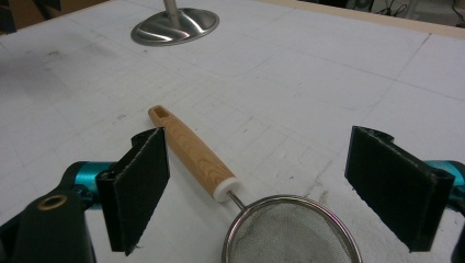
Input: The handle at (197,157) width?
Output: 2.1 cm
